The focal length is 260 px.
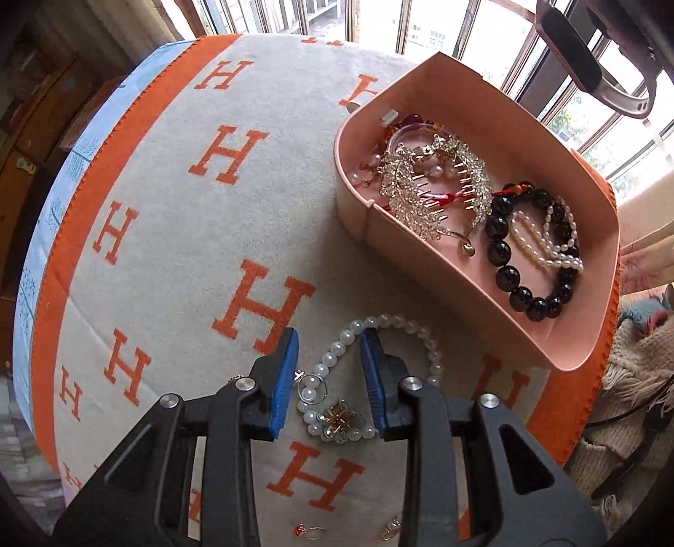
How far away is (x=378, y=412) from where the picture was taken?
0.07 metres

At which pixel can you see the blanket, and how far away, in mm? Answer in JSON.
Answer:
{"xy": [177, 236], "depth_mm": 151}

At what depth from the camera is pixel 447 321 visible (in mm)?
133

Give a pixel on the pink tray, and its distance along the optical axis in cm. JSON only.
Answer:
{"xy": [497, 139], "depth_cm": 14.0}

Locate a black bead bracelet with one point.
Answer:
(506, 269)

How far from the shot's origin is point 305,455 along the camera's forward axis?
119mm

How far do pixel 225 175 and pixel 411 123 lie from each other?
0.13 m

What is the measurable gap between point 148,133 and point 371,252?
231 mm

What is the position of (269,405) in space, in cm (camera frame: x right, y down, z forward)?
(-1.9, 4.4, 7.0)

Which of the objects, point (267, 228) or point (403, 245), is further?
point (267, 228)

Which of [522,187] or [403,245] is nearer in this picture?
[403,245]

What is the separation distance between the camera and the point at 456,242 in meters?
0.14

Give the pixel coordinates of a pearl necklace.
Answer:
(337, 349)

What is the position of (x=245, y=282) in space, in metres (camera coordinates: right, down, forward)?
(-0.049, 0.011, 0.142)

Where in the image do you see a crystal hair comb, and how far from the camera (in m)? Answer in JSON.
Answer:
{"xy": [421, 185], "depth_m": 0.144}

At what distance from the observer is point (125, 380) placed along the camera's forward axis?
0.13 metres

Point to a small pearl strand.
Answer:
(544, 244)

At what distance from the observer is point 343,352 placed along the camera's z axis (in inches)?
5.18

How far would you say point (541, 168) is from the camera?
0.13m

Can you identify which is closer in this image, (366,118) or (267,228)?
(366,118)

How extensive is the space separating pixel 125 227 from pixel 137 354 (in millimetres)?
99

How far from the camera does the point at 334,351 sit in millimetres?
132

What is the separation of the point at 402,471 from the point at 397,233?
139 mm
